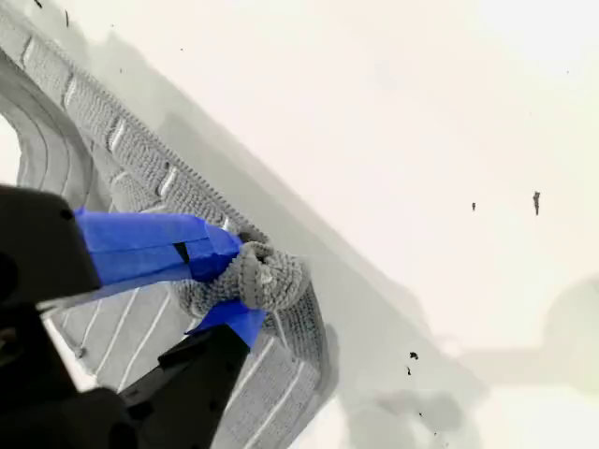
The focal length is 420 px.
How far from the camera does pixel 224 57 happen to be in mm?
191

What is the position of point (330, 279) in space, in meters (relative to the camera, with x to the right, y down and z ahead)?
(0.013, 0.026, 0.197)

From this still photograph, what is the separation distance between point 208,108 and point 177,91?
0.068 ft

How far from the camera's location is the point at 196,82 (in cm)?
20.2

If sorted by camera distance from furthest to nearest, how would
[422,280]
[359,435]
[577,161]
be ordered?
1. [359,435]
2. [422,280]
3. [577,161]

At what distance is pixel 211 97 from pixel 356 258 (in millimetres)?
101

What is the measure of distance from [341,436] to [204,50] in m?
0.203

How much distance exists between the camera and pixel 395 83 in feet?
0.512

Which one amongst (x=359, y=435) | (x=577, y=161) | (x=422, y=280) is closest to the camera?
(x=577, y=161)

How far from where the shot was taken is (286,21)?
0.562 ft

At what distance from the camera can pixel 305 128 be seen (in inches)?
7.11

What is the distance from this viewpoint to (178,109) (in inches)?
8.40

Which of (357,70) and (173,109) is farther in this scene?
(173,109)

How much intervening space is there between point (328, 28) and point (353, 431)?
0.622ft

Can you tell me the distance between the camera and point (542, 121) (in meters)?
0.135

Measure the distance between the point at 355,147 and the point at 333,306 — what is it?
7.6 centimetres

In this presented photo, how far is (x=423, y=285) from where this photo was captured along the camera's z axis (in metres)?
0.174

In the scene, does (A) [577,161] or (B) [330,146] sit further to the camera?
(B) [330,146]

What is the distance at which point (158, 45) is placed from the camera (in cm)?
20.7

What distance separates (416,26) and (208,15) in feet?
0.310

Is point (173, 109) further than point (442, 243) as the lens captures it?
Yes

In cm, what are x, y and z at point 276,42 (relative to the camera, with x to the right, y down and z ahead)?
(-1.1, -7.5, 17.7)

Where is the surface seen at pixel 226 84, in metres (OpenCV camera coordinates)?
(-0.035, -0.064, 0.195)
